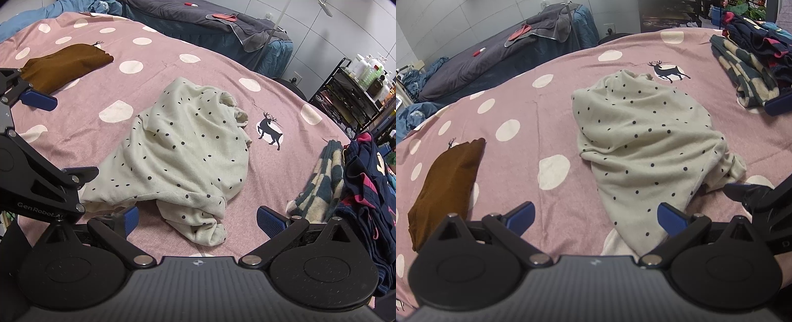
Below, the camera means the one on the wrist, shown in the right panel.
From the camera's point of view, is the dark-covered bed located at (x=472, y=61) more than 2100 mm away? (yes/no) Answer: no
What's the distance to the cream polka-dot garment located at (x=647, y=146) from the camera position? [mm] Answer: Estimated at 223 mm.
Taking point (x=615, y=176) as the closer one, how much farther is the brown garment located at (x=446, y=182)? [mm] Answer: By about 76 mm.
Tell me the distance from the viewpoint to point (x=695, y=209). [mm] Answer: The depth is 211 mm.
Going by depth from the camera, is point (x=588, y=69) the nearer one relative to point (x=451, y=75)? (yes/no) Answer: yes
